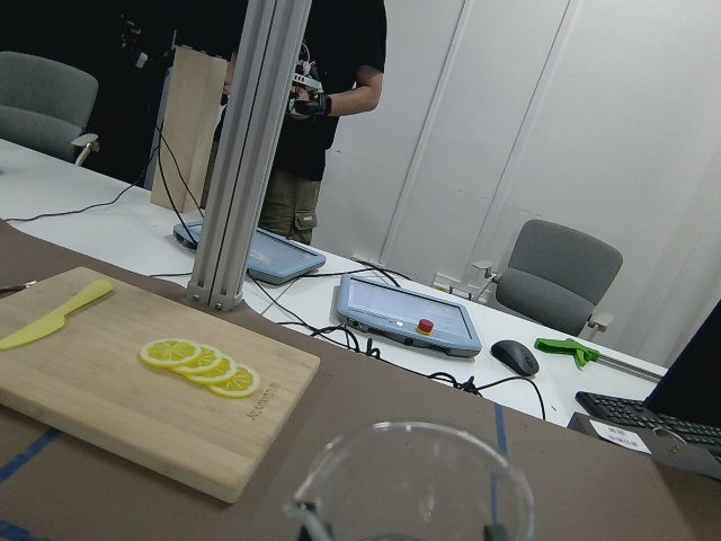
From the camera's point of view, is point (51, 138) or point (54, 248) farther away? point (51, 138)
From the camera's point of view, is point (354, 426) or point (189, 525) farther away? point (354, 426)
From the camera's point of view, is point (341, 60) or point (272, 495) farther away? point (341, 60)
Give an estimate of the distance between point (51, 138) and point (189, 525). 98.7 inches
